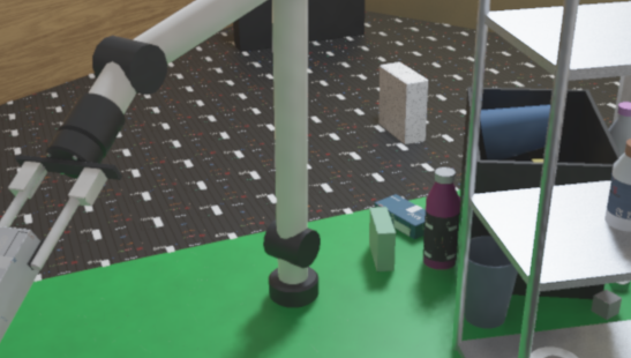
Measured from the camera, the box at (382,239) is one hundred twenty-four centimetres away.
The camera sees the block at (606,304) at a depth of one hundred thirteen centimetres.
As the crow flies, the block at (606,304) to the box at (382,239) is thirty-four centimetres.
The Euclidean distance from the spot at (288,282) to the spot at (459,278) measures twenty-seven centimetres.
Straight-line distance, the spot at (501,342) to the spot at (154,57): sixty centimetres.
A string stretched from the spot at (471,271) to the spot at (155,271) would measure fifty-one centimetres.
Relative to the camera, the spot at (445,236) sits at a depth of one hundred twenty-four centimetres.
